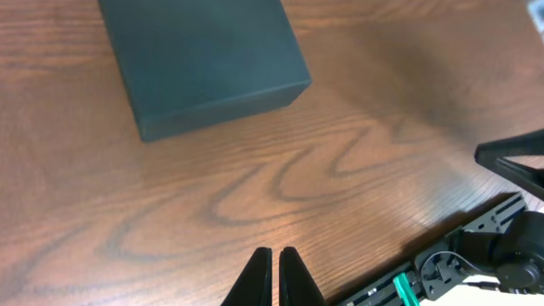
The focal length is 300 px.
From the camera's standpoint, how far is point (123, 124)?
36.9 cm

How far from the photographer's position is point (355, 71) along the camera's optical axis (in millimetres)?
512

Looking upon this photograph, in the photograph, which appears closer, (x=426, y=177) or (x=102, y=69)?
(x=102, y=69)

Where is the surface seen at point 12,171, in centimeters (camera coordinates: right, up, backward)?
(-27.8, -1.9, -32.1)

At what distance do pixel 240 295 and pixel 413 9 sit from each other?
69.0 cm

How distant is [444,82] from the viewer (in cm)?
58.4

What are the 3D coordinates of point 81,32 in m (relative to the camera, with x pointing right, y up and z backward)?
(-0.239, 0.150, -0.376)

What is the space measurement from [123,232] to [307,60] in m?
0.358

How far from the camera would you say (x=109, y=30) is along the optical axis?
0.305m

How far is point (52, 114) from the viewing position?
1.134ft

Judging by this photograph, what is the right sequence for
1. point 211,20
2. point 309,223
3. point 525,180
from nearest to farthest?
point 525,180, point 211,20, point 309,223

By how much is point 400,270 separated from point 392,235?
0.174 feet

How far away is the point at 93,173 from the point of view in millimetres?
346

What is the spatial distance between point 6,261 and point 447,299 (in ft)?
1.916

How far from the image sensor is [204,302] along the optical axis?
14.01 inches

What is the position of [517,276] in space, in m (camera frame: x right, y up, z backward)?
(0.299, -0.151, -0.359)

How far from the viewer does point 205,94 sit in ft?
1.047

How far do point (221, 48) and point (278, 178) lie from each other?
0.186 meters

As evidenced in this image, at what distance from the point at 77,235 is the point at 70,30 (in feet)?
0.817

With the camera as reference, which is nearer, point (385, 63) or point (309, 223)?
point (309, 223)

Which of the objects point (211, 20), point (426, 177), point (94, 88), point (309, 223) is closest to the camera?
point (211, 20)

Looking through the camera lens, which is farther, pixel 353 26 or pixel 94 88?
pixel 353 26

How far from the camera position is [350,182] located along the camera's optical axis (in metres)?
0.462
